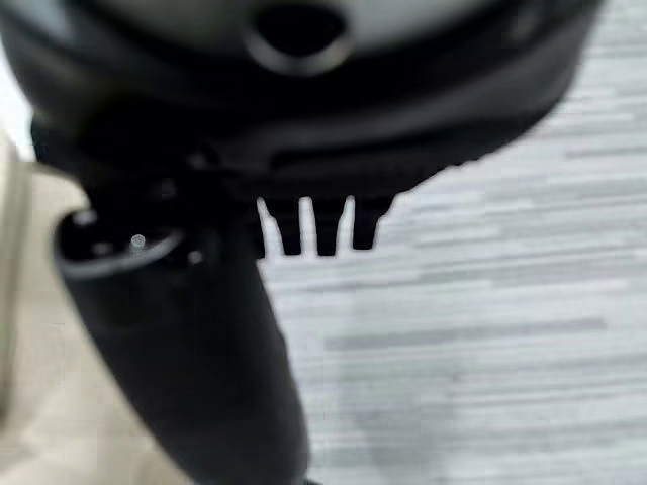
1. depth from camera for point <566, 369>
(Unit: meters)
~0.594 meters
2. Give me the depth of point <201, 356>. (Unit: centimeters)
~7.7 centimeters
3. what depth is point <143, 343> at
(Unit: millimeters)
~70 millimeters
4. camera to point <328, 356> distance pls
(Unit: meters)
~0.682 meters
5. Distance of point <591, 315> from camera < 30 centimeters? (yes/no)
No
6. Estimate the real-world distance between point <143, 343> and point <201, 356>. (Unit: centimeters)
~1.4 centimeters
